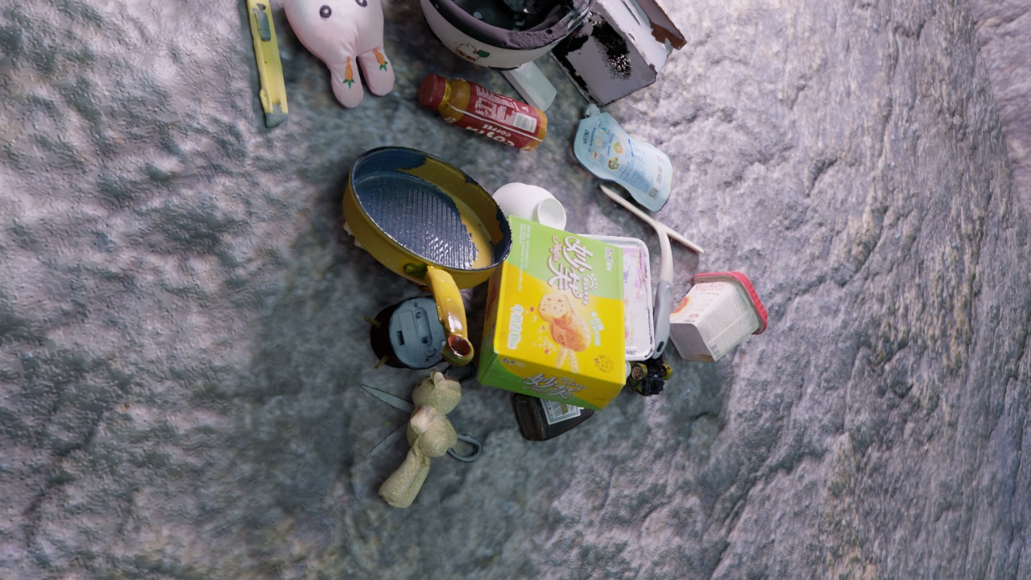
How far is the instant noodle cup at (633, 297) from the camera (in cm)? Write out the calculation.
Edge pixels: (602, 235), (647, 359)
True size ≈ 18.4 cm
Size in pixels = √((647 - 602)² + (359 - 235)²) = 132 px
Focal length ≈ 740 px
Distance from the camera = focal length · true size / size in pixels = 740 · 18.4 / 132 = 103.2 cm
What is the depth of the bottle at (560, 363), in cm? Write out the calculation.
Edge pixels: (478, 355), (626, 368)
True size ≈ 18.6 cm
Size in pixels = √((626 - 478)² + (368 - 355)²) = 149 px
Distance from the camera = focal length · true size / size in pixels = 740 · 18.6 / 149 = 92.4 cm
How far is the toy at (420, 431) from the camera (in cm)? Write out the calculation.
Edge pixels: (443, 374), (397, 508)
True size ≈ 15.8 cm
Size in pixels = √((443 - 397)² + (508 - 374)²) = 142 px
Distance from the camera = focal length · true size / size in pixels = 740 · 15.8 / 142 = 82.3 cm
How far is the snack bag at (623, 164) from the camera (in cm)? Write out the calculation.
Edge pixels: (577, 126), (670, 193)
True size ≈ 17.4 cm
Size in pixels = √((670 - 577)² + (193 - 126)²) = 115 px
Distance from the camera = focal length · true size / size in pixels = 740 · 17.4 / 115 = 112.0 cm
